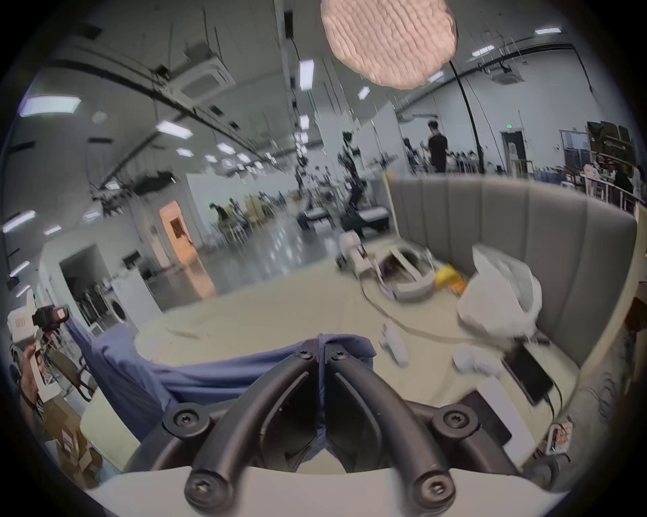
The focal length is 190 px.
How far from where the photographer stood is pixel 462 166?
22.568 feet

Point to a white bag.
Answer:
(500, 301)

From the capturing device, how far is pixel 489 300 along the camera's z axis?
0.375 metres

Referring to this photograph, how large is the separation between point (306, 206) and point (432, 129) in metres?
3.312

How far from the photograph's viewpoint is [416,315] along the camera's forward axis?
21.15 inches

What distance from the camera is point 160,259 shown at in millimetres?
5786

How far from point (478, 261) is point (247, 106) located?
28.530 ft

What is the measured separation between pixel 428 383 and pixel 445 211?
0.582 meters

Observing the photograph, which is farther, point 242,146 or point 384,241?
point 242,146

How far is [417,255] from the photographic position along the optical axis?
72.7 cm

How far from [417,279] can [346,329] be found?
287 mm

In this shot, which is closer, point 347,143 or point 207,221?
point 347,143

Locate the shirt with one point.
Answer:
(146, 370)

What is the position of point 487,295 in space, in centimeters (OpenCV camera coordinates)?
(44.4, 9.9, 39.0)

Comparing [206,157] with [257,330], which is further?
[206,157]

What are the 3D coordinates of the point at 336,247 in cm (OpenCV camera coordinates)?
(17.9, -16.1, 271.8)

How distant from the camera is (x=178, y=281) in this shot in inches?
155.79

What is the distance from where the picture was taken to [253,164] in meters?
6.607

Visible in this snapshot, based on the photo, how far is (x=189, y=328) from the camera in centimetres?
82.9
